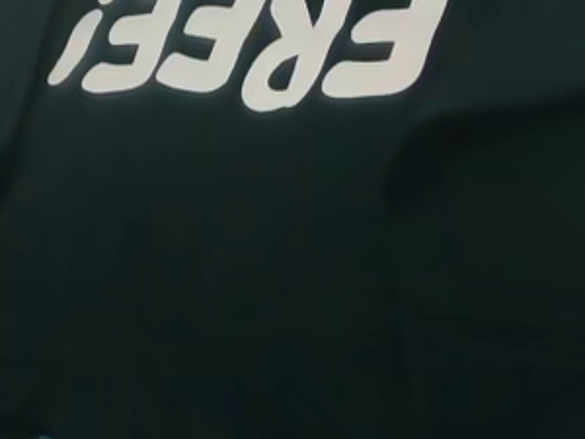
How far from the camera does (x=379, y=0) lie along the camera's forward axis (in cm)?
37.7

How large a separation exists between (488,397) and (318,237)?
3.10 inches

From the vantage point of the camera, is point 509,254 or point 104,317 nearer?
point 509,254

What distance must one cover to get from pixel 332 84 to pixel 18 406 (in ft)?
0.47

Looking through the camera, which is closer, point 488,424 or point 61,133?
point 488,424

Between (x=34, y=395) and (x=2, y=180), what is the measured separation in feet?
0.34

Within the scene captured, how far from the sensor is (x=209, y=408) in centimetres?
32.7

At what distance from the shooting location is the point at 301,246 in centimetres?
34.1

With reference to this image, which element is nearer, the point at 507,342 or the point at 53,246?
the point at 507,342

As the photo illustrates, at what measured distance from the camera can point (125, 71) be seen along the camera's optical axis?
43.3cm

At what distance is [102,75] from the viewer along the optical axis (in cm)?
44.1

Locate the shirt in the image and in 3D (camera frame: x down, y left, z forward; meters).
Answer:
(381, 340), at (0.031, -0.023, 0.308)

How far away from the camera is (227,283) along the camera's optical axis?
1.146 feet

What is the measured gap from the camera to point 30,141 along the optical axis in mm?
444

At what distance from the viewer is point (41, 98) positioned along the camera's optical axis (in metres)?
0.46

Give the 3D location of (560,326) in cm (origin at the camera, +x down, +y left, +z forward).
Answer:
(2.5, -6.3, 28.1)

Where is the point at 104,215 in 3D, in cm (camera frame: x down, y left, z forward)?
(-0.1, 6.4, 39.7)

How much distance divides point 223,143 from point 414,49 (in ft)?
0.23
